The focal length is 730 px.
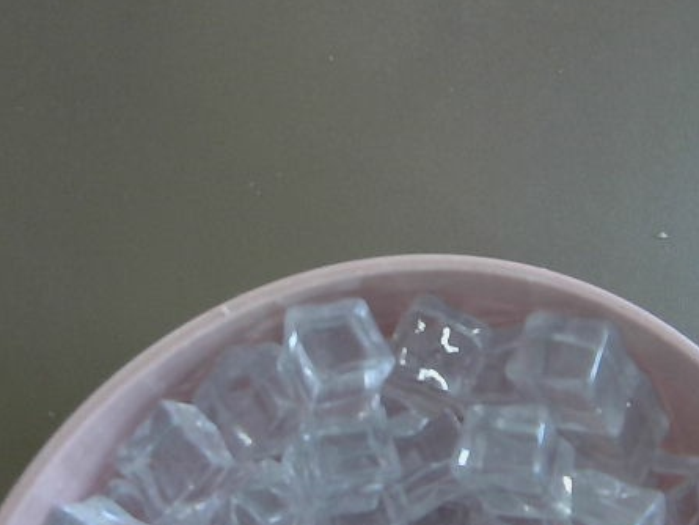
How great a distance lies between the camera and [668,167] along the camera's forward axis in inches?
10.86

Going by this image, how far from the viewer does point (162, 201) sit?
0.247m

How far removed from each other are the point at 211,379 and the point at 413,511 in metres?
0.064

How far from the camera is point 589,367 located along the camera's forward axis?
0.546ft

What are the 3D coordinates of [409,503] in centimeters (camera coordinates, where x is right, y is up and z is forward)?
(1.6, -6.3, 18.9)

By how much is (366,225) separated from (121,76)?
0.322ft

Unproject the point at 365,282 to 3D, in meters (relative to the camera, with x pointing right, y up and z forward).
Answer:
(0.003, -0.004, 0.160)

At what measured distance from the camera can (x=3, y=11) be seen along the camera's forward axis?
24.5 centimetres

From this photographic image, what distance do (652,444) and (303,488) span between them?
89mm

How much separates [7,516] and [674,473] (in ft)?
0.516

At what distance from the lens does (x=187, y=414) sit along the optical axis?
179mm

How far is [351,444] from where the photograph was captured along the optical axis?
175 millimetres

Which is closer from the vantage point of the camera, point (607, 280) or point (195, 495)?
point (195, 495)

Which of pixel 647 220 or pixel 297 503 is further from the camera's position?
pixel 647 220

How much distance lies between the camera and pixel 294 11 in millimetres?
260

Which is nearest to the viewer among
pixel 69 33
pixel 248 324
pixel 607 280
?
pixel 248 324

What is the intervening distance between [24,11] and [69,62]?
23 millimetres

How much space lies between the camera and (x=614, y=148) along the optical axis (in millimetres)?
273

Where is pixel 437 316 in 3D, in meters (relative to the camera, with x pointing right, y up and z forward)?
(0.022, -0.013, 0.179)

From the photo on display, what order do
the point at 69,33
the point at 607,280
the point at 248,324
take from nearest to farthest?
the point at 248,324 → the point at 69,33 → the point at 607,280

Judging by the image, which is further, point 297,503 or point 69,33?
point 69,33

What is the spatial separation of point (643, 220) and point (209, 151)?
16.1cm

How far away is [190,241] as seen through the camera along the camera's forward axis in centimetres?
24.8
